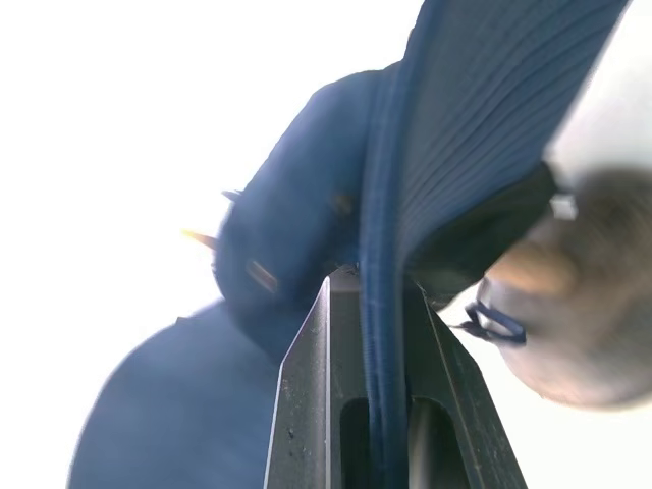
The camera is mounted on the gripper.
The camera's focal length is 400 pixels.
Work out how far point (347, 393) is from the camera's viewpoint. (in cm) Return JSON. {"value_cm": 6.1}
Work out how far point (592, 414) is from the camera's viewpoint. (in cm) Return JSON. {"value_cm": 24.9}
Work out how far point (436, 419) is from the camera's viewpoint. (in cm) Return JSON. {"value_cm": 6.1}
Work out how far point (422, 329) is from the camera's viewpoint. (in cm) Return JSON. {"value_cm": 7.1}
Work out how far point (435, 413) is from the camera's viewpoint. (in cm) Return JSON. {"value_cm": 6.1}
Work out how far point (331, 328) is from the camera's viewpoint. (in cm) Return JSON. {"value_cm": 6.9}
